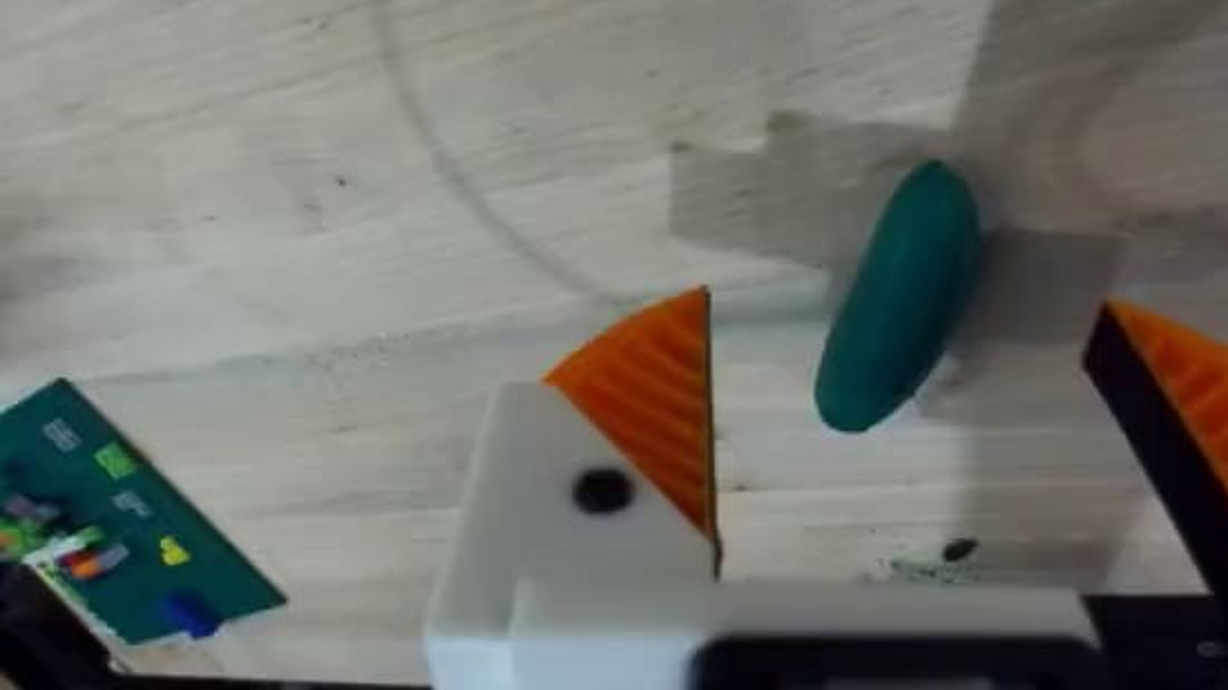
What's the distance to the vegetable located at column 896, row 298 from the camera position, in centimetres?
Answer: ~21.4 centimetres
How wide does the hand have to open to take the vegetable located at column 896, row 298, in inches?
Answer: ~1.2 inches
